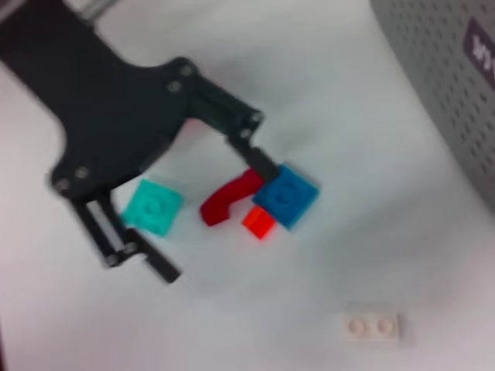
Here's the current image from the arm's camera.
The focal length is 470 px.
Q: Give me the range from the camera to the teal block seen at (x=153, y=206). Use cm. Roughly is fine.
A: 32
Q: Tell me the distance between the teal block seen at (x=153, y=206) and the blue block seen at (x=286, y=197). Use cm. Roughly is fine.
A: 9
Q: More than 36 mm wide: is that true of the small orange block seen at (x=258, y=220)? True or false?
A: false
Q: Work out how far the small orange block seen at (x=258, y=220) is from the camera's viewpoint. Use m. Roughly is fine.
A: 0.30
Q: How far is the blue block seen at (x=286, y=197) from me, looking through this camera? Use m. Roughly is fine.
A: 0.30
